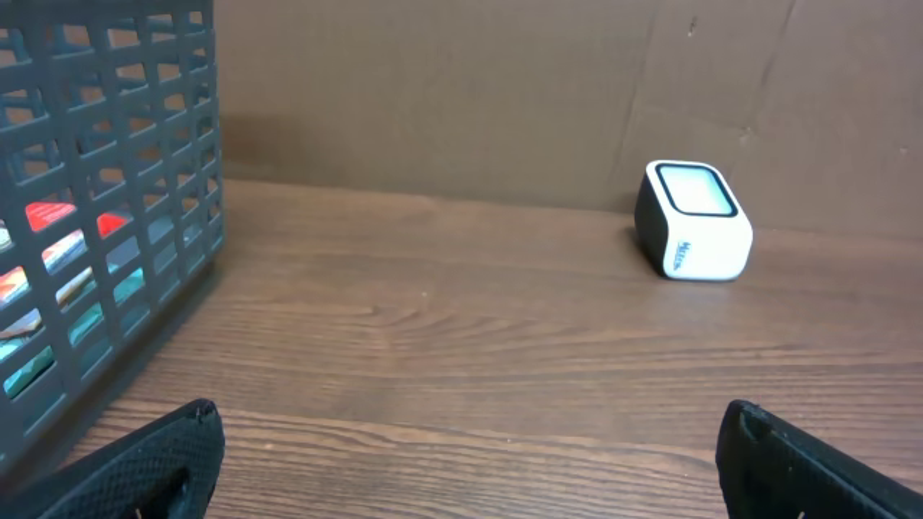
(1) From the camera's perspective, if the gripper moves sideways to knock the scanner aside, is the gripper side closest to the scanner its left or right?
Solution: Right
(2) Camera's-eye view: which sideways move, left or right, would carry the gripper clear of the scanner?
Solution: Left
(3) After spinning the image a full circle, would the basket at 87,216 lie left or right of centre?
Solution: Left
